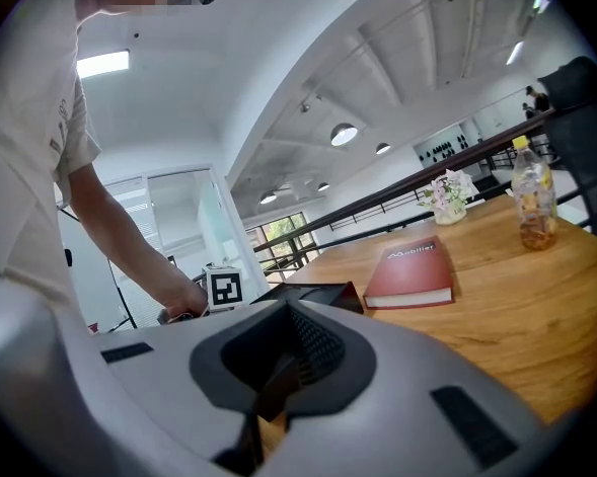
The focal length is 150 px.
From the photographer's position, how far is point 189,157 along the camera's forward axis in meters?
1.736

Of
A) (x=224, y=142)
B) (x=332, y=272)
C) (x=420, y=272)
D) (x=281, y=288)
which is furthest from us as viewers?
(x=224, y=142)

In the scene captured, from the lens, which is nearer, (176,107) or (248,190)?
(176,107)

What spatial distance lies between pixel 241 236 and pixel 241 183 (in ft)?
12.067

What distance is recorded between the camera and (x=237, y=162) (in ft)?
6.088

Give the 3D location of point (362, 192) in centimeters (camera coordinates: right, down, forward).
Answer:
(298.0, -208.4, 665.1)

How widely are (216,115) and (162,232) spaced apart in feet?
6.484

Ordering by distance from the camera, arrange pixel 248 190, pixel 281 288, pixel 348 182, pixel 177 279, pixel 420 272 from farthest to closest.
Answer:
pixel 348 182 > pixel 248 190 > pixel 281 288 > pixel 420 272 > pixel 177 279

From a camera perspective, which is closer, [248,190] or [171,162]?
[171,162]

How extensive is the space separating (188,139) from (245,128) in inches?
46.56

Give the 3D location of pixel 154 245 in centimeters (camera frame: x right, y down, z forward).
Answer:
(-159.2, 10.6, 131.2)

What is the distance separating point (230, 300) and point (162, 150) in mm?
2574

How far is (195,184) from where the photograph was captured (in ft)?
6.222

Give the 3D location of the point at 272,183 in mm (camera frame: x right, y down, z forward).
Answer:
(-1027, -2144, 5702)

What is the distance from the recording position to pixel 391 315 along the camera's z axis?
0.832 ft

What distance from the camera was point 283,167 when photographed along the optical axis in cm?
547.7

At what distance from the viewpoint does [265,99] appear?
108.9 centimetres

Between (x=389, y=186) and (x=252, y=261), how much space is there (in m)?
1.795

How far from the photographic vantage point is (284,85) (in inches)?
36.96

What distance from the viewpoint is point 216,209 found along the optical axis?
209.2 cm

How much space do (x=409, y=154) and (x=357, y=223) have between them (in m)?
3.804

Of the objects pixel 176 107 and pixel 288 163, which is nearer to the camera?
pixel 176 107

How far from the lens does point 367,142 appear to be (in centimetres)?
525.9
